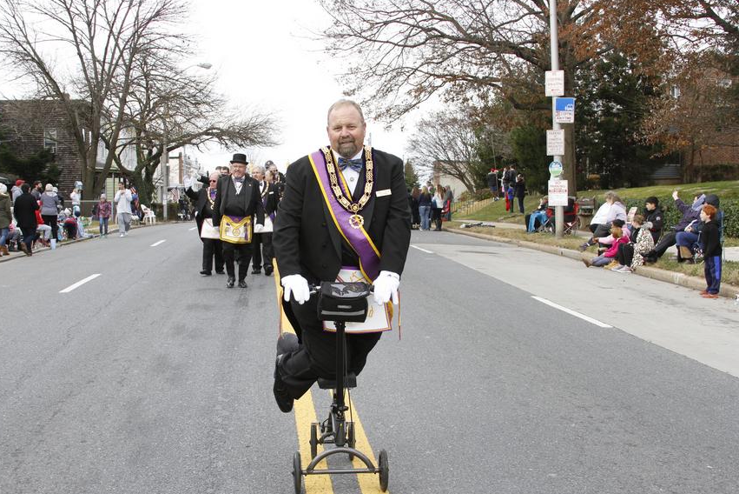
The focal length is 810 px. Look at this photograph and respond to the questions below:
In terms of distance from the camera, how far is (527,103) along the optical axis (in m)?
29.0

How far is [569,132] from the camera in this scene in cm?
2713

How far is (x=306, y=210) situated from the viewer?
4.11m

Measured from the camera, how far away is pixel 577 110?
122 feet

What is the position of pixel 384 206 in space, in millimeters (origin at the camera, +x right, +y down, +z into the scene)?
(76, -208, 4153)

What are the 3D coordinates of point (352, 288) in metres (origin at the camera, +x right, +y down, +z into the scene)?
(-0.08, 0.19, 3.80)

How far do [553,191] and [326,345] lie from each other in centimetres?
1887

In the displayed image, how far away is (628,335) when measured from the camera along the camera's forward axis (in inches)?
349

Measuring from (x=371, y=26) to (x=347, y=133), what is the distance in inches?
911

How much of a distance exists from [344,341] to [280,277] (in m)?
0.47

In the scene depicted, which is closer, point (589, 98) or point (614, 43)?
point (614, 43)

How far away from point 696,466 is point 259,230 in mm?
9379

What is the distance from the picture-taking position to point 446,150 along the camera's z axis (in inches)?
2656

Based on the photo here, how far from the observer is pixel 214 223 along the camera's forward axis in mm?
12536

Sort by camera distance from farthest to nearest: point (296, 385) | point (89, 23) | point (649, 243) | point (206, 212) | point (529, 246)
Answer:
point (89, 23) → point (529, 246) → point (649, 243) → point (206, 212) → point (296, 385)

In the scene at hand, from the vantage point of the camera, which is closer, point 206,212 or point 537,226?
point 206,212

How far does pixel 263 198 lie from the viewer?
1369 centimetres

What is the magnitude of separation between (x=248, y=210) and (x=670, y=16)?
15.0 meters

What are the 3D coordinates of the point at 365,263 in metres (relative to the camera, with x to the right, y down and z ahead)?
(-0.02, 0.08, 4.11)

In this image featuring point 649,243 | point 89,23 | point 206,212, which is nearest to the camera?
point 206,212

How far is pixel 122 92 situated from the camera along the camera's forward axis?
1862 inches

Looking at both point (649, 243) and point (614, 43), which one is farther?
point (614, 43)

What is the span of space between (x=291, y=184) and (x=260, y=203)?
8.19 metres
